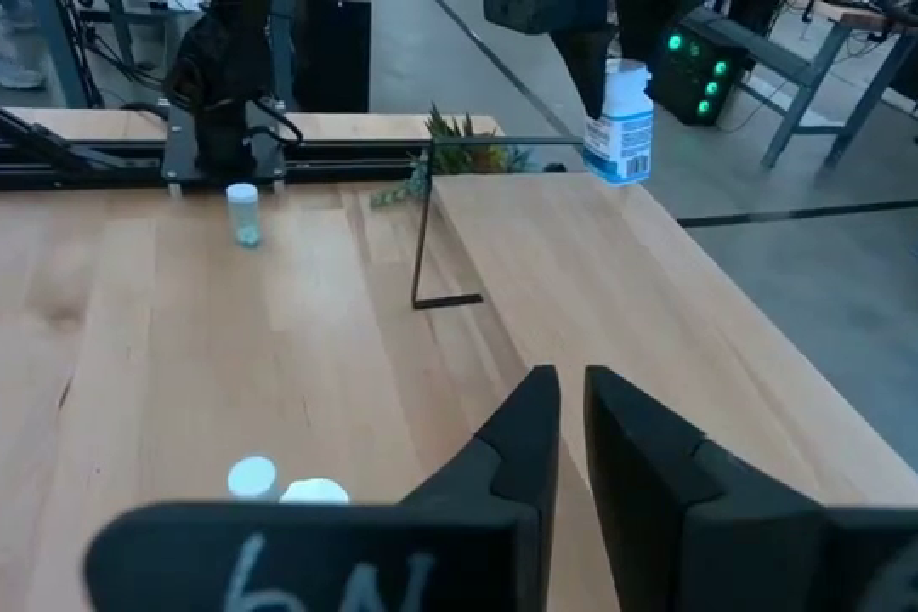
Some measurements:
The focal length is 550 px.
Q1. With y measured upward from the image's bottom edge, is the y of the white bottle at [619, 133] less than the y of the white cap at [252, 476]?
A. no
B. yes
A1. A

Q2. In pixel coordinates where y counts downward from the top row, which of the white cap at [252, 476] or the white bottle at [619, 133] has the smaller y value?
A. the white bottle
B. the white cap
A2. A

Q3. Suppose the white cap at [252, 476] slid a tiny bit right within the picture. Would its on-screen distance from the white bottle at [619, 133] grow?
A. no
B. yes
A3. A

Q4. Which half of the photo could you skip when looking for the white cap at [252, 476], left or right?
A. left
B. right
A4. B

